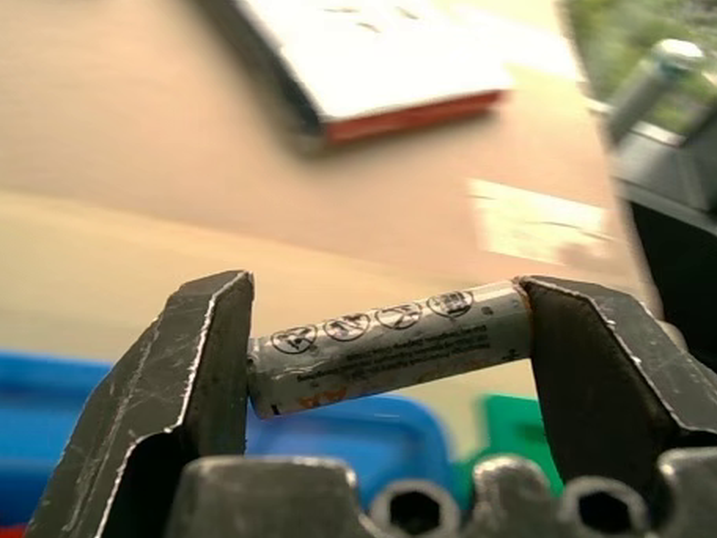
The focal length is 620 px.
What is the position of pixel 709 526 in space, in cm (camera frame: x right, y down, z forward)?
(3.1, 2.2, 5.4)

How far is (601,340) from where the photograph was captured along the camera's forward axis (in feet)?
0.248

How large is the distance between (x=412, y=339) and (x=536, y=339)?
0.066ft

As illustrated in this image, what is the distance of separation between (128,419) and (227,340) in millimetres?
26

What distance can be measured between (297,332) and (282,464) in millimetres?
45

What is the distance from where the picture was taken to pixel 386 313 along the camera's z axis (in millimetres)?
104

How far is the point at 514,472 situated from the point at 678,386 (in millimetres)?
21

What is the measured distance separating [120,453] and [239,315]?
0.041 m

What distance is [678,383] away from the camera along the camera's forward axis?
0.218ft

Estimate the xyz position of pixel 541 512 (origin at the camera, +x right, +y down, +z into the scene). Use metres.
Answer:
(0.016, 0.022, 0.056)

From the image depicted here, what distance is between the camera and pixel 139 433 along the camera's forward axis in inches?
2.33

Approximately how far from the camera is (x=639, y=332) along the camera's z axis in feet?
0.243

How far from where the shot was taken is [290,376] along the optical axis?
9.9 cm

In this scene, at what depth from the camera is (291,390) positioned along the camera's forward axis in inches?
3.91

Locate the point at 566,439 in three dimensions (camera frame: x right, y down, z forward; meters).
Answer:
(0.030, 0.025, 0.089)

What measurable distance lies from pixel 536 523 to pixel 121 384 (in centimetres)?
4.4

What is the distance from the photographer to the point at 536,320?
10.0cm

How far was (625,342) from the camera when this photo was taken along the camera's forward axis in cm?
7.2
